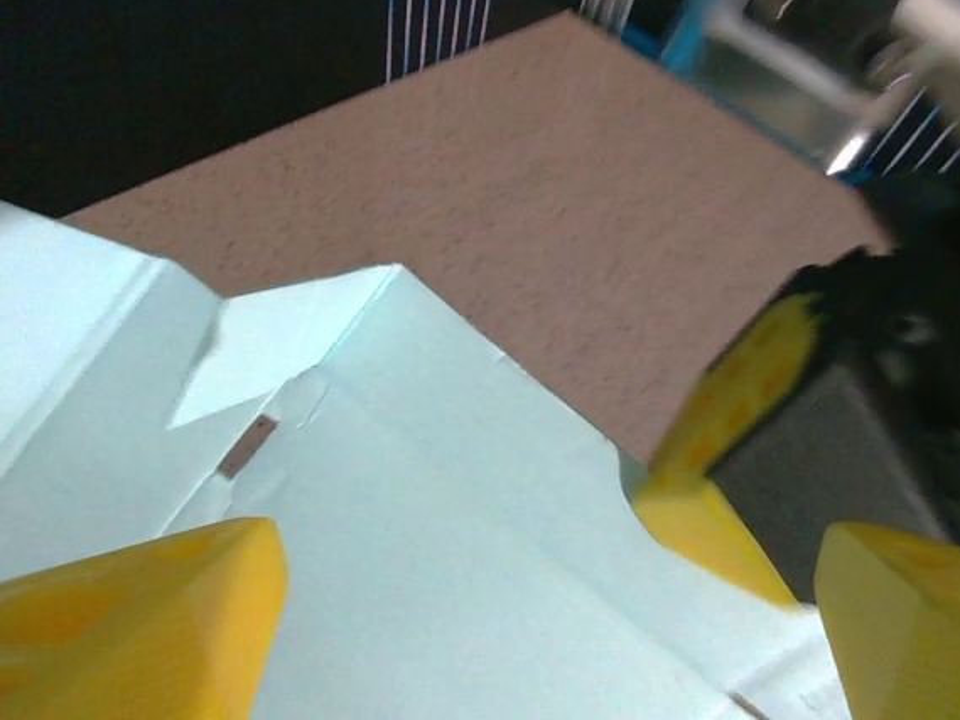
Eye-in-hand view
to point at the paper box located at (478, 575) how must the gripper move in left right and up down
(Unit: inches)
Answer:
0.7 inches left, 2.7 inches down
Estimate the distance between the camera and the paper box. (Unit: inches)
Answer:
6.8 inches
